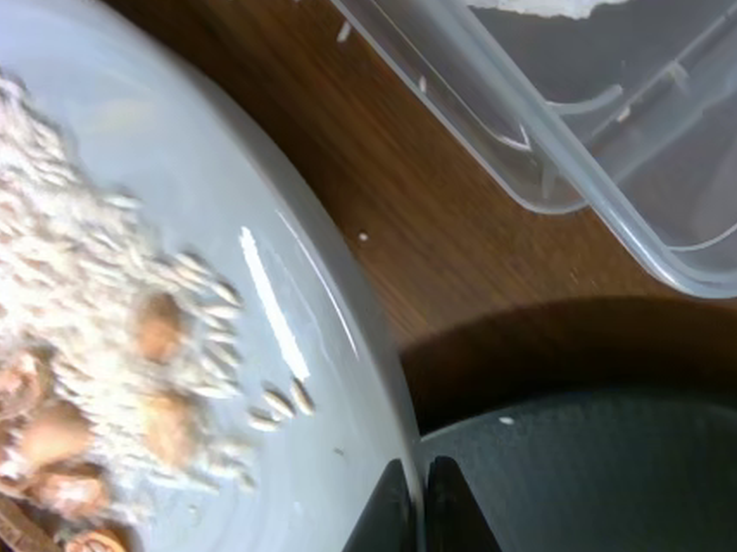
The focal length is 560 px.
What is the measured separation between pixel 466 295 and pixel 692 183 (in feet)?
0.309

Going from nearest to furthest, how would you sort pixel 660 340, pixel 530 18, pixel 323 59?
pixel 530 18 < pixel 323 59 < pixel 660 340

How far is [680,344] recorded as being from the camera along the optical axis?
8.64 inches

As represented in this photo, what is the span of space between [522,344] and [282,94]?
0.131m

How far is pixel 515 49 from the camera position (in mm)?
179

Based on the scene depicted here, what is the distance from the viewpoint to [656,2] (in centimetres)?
17.9

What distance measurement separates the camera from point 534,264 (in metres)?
0.212

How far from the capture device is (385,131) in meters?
0.201

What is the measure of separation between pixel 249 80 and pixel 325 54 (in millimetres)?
27

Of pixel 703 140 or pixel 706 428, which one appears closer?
pixel 703 140

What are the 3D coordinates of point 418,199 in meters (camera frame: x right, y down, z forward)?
(0.019, -0.028, 0.207)

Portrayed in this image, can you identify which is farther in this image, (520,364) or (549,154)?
(520,364)

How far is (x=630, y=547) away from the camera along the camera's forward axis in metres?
0.245

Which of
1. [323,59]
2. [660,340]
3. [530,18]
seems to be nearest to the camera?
[530,18]

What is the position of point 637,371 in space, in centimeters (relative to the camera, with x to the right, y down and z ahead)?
(11.3, 4.0, 22.4)

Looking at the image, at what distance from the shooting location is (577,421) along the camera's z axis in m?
0.226

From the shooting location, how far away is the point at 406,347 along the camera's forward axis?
0.732 feet

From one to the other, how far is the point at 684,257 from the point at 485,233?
10.9 cm

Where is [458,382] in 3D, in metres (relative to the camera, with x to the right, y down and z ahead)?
(0.037, 0.044, 0.227)

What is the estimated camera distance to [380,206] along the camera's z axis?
208 millimetres

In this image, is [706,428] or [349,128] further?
[706,428]

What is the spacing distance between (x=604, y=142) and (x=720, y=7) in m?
0.058

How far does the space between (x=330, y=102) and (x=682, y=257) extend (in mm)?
134
